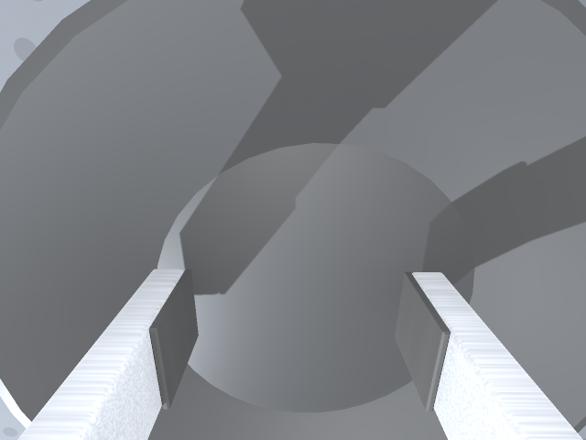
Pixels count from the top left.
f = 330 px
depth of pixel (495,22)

6.3 cm

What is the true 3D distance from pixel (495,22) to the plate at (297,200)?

5.9 cm

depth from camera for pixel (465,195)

9.4 cm

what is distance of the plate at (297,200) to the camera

9.4 cm

